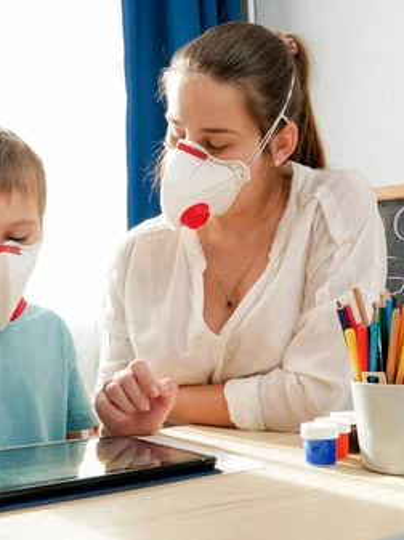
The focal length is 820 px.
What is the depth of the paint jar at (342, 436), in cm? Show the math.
Opposite edges: (322, 417), (346, 458)
Actual size across the view ≈ 5.1 cm
Size in pixels = √((346 - 322)² + (458 - 417)²) = 48 px
Distance = focal length · actual size / size in pixels = 820 · 5.1 / 48 = 87.1 cm
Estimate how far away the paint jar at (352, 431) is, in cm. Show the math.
Opposite edges: (342, 410), (349, 453)
Actual size across the view ≈ 4.8 cm
Size in pixels = √((349 - 342)² + (453 - 410)²) = 44 px
Distance = focal length · actual size / size in pixels = 820 · 4.8 / 44 = 89.5 cm
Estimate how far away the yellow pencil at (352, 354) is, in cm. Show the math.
Opposite edges: (349, 328), (360, 381)
Actual size across the view ≈ 5.5 cm
Size in pixels = √((360 - 349)² + (381 - 328)²) = 54 px
Distance = focal length · actual size / size in pixels = 820 · 5.5 / 54 = 83.5 cm
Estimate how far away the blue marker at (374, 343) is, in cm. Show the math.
Opposite edges: (374, 320), (374, 371)
Actual size across the view ≈ 5.1 cm
Size in pixels = 371 - 320 = 51 px
Distance = focal length · actual size / size in pixels = 820 · 5.1 / 51 = 82.0 cm
